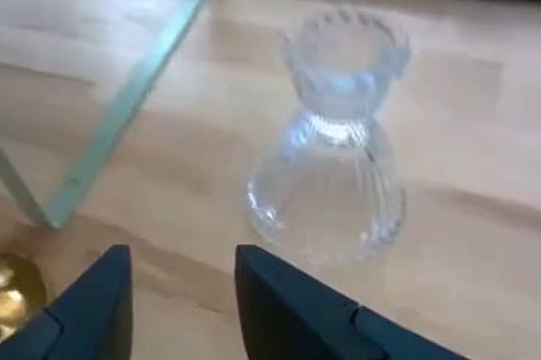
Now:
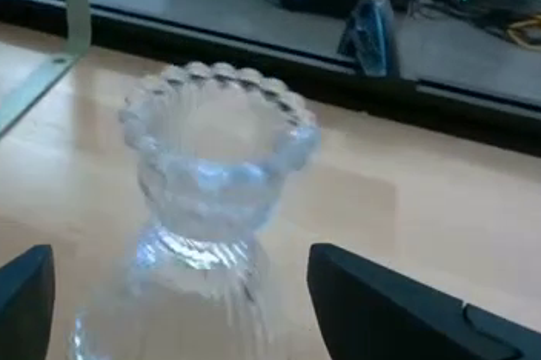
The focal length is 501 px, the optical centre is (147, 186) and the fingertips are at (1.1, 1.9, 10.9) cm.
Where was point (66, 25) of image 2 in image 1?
out of view
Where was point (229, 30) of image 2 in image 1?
out of view
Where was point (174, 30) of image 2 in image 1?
out of view
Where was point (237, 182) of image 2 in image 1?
[359, 86]
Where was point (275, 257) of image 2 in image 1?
[390, 131]
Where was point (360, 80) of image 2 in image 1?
out of view
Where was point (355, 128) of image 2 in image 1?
[469, 14]
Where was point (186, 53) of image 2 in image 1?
out of view
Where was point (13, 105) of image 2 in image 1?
[169, 34]
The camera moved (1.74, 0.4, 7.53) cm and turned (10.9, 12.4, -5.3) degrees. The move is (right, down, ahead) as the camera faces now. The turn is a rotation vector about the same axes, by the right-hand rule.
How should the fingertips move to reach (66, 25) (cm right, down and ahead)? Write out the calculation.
Same point in image 1: out of view, so can't triangulate
Depth ~ 29.9 cm
Right of the camera = (x - centre x) * depth / focal length = (66 - 147) * 29.9 / 501 = -4.8 cm
Down from the camera = (y - centre y) * depth / focal length = (25 - 186) * 29.9 / 501 = -9.6 cm
From the fingertips = (right, down, depth) - fingertips = (-4.8, -9.6, 29.9) - (1.1, 1.9, 10.9) = (-5.9, -11.5, 19.0) cm
Would the fingertips close on that exact spot? no
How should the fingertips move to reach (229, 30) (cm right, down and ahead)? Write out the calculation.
Same point in image 1: out of view, so can't triangulate
Depth ~ 28.2 cm
Right of the camera = (x - centre x) * depth / focal length = (229 - 147) * 28.2 / 501 = 4.6 cm
Down from the camera = (y - centre y) * depth / focal length = (30 - 186) * 28.2 / 501 = -8.8 cm
From the fingertips = (right, down, depth) - fingertips = (4.6, -8.8, 28.2) - (1.1, 1.9, 10.9) = (3.5, -10.7, 17.3) cm
Would the fingertips close on that exact spot? no
